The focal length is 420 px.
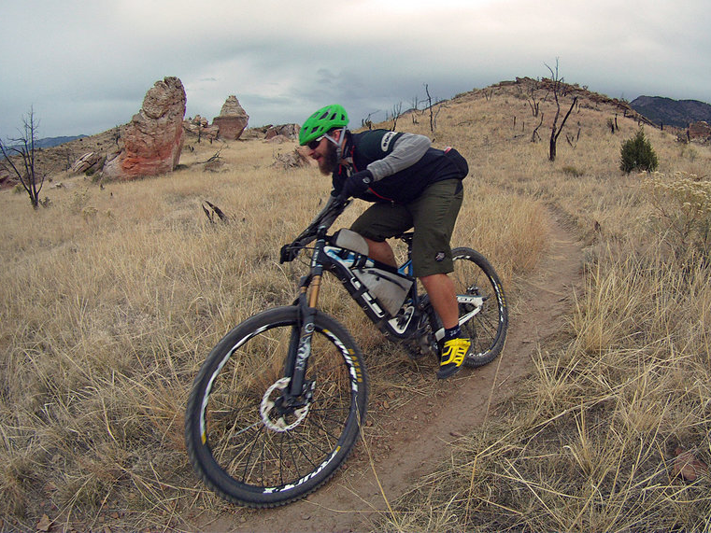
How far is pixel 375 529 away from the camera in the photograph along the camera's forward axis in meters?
2.07

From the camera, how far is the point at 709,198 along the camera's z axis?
13.9 ft

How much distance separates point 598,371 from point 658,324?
876 millimetres

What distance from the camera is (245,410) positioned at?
287 cm

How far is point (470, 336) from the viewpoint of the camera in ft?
12.3

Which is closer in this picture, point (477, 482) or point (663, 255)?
point (477, 482)

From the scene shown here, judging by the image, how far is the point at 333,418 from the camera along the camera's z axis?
9.57 ft

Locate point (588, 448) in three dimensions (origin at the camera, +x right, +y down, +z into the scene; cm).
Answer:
(117, 91, 210)

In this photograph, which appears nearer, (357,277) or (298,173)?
(357,277)

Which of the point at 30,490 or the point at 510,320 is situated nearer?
the point at 30,490

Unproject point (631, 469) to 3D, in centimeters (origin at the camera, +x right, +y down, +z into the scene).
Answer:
(134, 99, 203)

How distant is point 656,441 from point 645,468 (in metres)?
0.17

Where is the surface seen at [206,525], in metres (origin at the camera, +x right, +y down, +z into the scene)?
(-0.77, 1.35, 2.20)

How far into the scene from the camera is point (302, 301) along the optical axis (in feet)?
7.69

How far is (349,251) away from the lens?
277 centimetres

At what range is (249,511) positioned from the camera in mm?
2267

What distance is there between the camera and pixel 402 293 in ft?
10.1

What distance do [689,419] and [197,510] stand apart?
264 centimetres

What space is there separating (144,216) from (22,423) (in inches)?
331

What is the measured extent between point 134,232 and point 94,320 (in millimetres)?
4287

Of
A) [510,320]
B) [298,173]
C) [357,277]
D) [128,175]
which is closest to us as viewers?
[357,277]

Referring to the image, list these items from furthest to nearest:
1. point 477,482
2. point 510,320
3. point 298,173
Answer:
point 298,173 > point 510,320 > point 477,482

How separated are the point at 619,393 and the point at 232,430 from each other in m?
2.32
